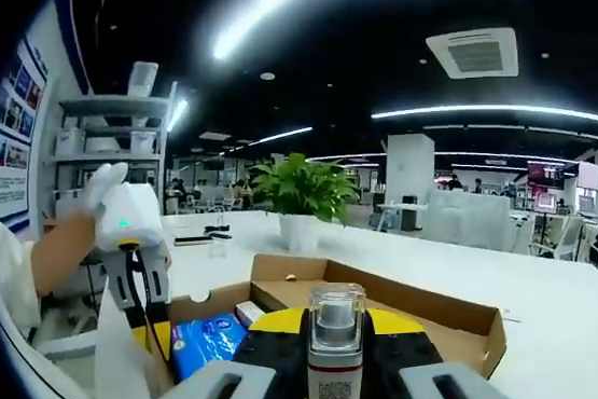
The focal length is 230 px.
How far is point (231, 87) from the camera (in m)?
3.215
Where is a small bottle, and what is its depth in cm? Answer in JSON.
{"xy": [334, 376], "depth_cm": 8.8}
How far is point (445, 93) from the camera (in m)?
2.840
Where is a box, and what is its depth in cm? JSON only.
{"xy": [440, 314], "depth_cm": 25.6}
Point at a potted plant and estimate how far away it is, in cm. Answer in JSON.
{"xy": [302, 200], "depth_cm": 73.7}
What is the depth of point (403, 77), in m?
2.679
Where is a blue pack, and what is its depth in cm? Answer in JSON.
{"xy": [204, 340], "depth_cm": 18.8}
